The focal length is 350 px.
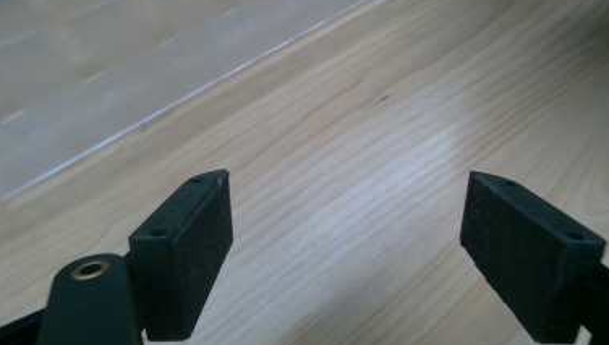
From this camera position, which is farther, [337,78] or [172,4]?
[337,78]

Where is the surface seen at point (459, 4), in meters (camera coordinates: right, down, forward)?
(0.107, -0.117, 0.239)

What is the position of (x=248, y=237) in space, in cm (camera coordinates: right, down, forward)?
(-2.5, 2.9, 15.8)

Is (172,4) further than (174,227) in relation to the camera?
Yes

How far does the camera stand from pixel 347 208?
0.160 m

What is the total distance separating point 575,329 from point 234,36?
0.650 feet

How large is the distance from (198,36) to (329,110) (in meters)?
0.081

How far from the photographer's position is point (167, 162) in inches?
7.37

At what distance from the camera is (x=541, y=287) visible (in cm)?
6.6

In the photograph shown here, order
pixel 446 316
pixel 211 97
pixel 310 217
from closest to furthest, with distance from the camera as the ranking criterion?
pixel 446 316 < pixel 310 217 < pixel 211 97

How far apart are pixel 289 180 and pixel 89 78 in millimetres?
107

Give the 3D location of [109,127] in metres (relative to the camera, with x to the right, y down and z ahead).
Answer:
(-0.105, -0.024, 0.191)

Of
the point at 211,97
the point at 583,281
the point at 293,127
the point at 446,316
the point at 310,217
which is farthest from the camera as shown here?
the point at 211,97

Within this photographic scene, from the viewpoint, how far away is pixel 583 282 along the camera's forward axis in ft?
0.204

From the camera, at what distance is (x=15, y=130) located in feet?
0.539

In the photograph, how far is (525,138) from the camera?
0.169 meters

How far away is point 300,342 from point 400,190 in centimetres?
7.8

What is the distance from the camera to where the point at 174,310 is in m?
0.066

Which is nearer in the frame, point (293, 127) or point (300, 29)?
point (293, 127)

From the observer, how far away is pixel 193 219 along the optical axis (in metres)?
0.071

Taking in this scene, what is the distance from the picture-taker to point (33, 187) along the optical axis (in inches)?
7.41

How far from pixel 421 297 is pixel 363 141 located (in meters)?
0.080

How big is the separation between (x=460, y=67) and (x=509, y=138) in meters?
0.056
